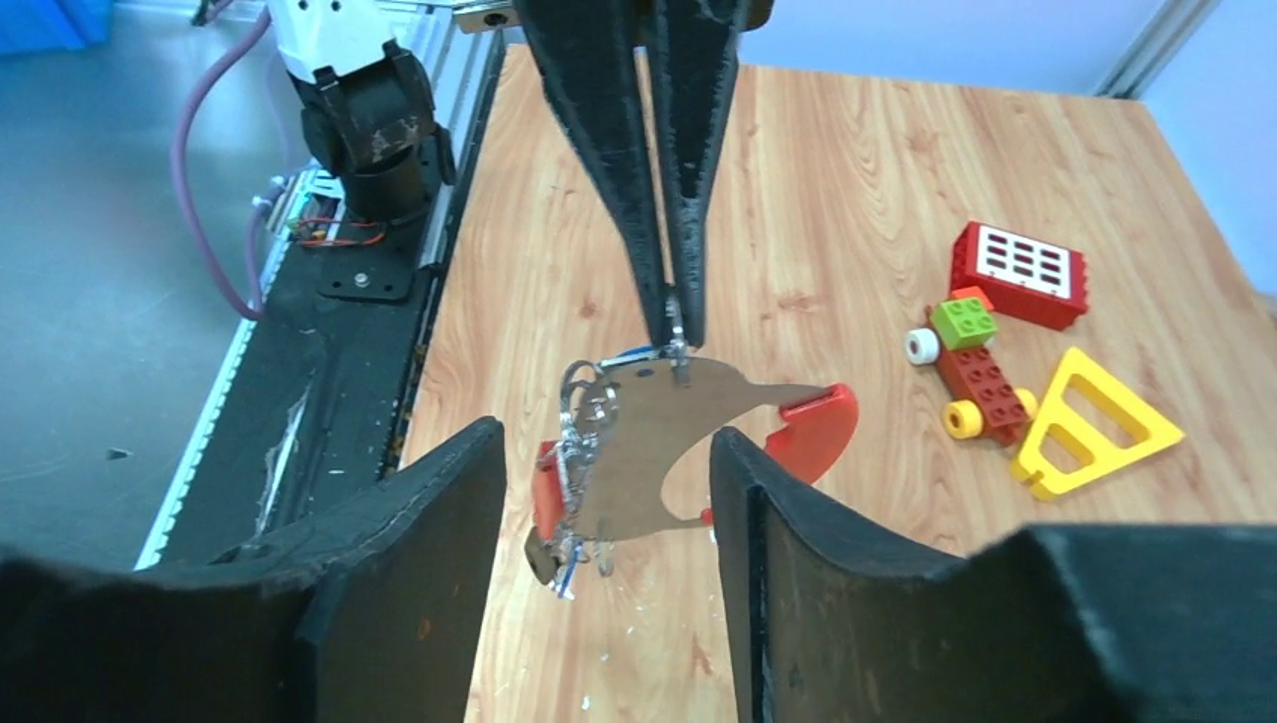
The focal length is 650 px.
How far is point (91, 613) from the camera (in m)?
0.040
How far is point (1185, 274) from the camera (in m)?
0.579
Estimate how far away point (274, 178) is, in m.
0.559
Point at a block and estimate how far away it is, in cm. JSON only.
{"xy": [964, 323], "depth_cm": 46.9}
